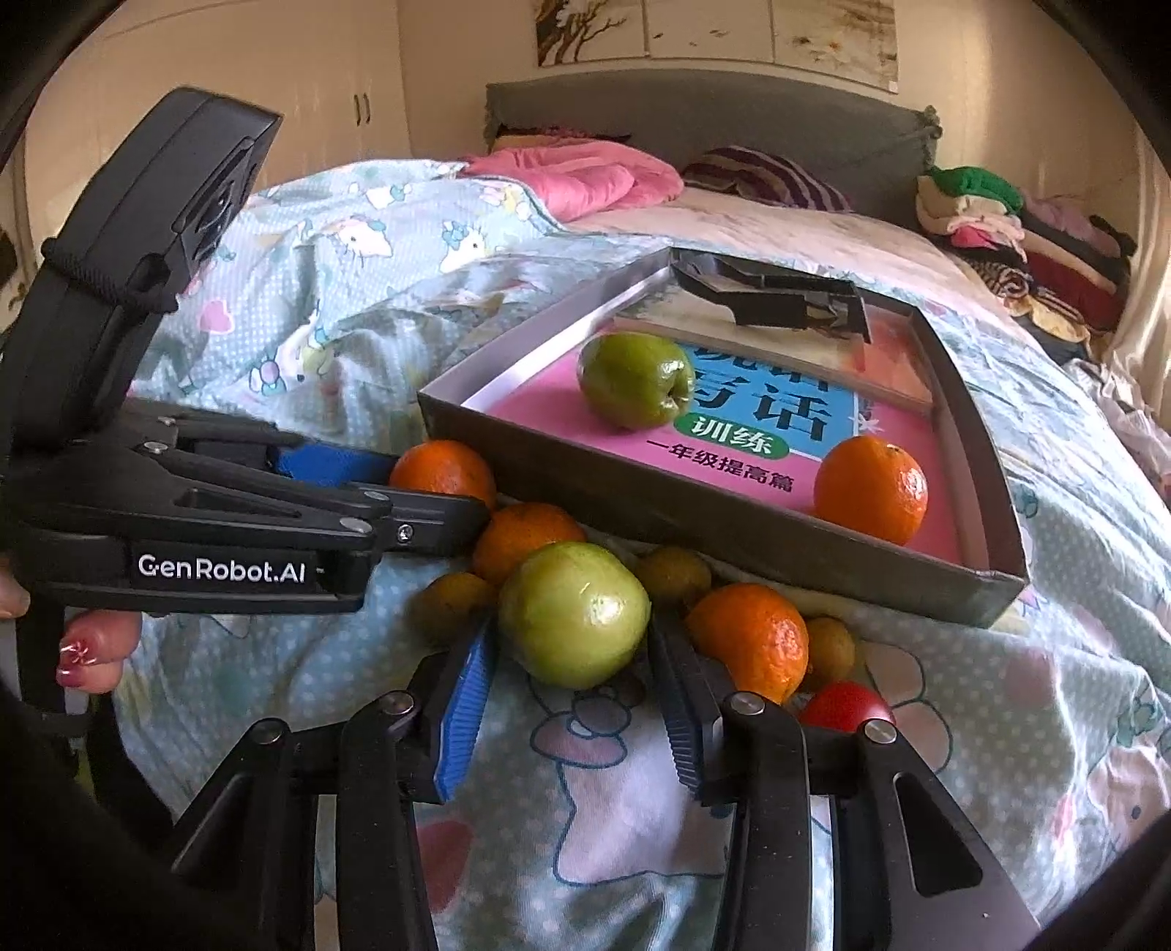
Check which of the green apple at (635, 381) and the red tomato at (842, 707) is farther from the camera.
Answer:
That's the green apple.
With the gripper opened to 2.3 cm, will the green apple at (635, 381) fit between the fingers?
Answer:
no
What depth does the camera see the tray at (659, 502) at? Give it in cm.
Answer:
The depth is 13.2 cm.
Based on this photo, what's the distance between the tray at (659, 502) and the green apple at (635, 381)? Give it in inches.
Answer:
They're about 2.5 in apart.
